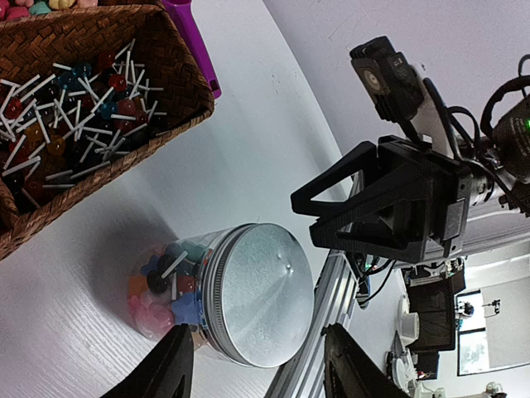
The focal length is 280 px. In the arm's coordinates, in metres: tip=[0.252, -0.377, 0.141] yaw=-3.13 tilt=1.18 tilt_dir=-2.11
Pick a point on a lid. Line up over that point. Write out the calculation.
Lid: pixel (258, 296)
Going straight down, the gripper lands at: (109, 321)
Offset right in the picture ≈ 0.034 m
Offset up in the picture ≈ 0.021 m
Picture right, in the arm's axes = (cos(yaw), sin(yaw)) = (cos(-3.13), sin(-3.13)) = (-1.000, -0.012)
Picture up, in the arm's axes = (-sin(yaw), cos(yaw)) = (0.012, -1.000)
Move = offset right × picture right + offset up × picture up = 0.034 × (-1.000, -0.012) + 0.021 × (0.012, -1.000) = (-0.034, -0.021) m
Goal = tip + move = (0.252, -0.377) + (-0.034, -0.021) = (0.218, -0.398) m
Length of the move = √((-0.034)² + (-0.021)²) = 0.040 m
Lined up before the move (within 0.02 m)? 0.040 ≥ 0.02, so no
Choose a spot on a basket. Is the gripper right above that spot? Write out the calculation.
Basket: pixel (69, 36)
Going straight down, the gripper lands at: (109, 321)
Offset right in the picture ≈ -0.100 m
Offset up in the picture ≈ 0.151 m
Picture right, in the arm's axes = (cos(yaw), sin(yaw)) = (cos(-3.13), sin(-3.13)) = (-1.000, -0.012)
Picture up, in the arm's axes = (-sin(yaw), cos(yaw)) = (0.012, -1.000)
Move = offset right × picture right + offset up × picture up = -0.100 × (-1.000, -0.012) + 0.151 × (0.012, -1.000) = (0.102, -0.150) m
Goal = tip + move = (0.252, -0.377) + (0.102, -0.150) = (0.354, -0.527) m
Length of the move = √(0.102² + (-0.150)²) = 0.181 m
Lined up (within 0.02 m)? 0.181 ≥ 0.02, so no
